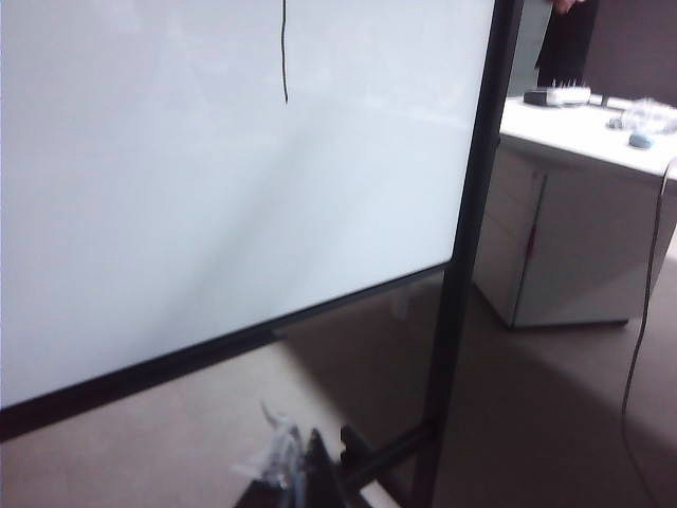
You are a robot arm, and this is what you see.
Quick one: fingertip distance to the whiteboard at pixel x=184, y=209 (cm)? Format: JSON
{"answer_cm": 38.6}
